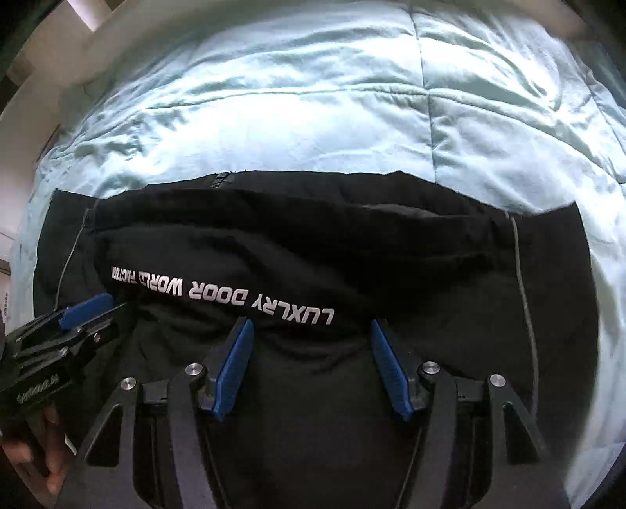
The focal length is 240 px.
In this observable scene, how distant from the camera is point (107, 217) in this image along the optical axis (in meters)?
0.16

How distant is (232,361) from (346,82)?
0.864 ft

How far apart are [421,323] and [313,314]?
0.06m

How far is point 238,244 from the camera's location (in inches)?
5.24

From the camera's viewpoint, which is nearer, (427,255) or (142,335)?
(427,255)

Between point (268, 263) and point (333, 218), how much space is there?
0.137ft

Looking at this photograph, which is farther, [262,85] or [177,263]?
[262,85]

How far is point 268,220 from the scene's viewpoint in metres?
0.13

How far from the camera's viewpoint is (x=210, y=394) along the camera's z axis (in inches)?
2.75

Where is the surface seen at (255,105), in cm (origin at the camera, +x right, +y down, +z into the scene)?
(-5.9, -16.7, 21.7)

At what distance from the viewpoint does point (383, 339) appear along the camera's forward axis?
0.11 m

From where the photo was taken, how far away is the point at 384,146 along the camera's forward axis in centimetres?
17.5

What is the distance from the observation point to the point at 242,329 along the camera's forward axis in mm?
113

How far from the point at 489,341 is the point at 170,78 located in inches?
21.30

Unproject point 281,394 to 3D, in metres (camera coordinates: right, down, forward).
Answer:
(-0.016, 0.073, 0.118)

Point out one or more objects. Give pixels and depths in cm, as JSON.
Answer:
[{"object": "jacket", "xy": [313, 254], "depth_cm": 12.9}]

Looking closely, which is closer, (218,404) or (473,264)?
(218,404)

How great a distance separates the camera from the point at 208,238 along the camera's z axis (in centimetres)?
13.8
